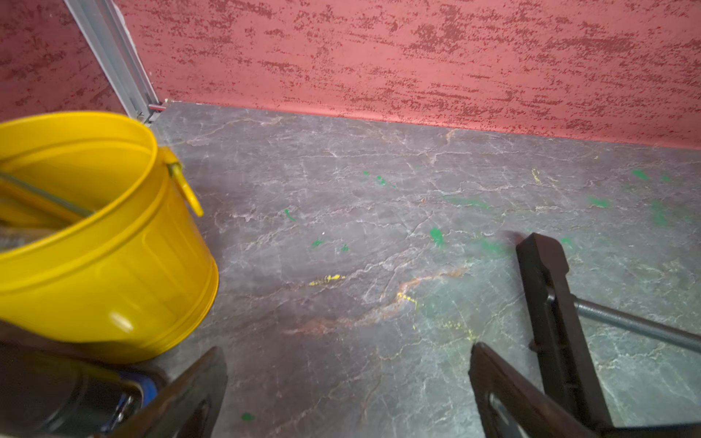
Give me the depth of the yellow bucket near [114, 265]. Estimated at 4.4 in.
Compute the depth of the point at [525, 360] in camera coordinates. The camera is 7.5 in from the point at [525, 360].
Depth order question: does the point at [131, 155] come after the point at [481, 274] going away from the camera? nope
Which has the larger depth value, the point at [238, 425] or the point at [222, 203]? The point at [222, 203], it's more distant.
Estimate how far from the lens the point at [408, 219] is. Somewhere near 10.6 in.
Is the point at [621, 312] less than 3.8 in out from the lens? nope
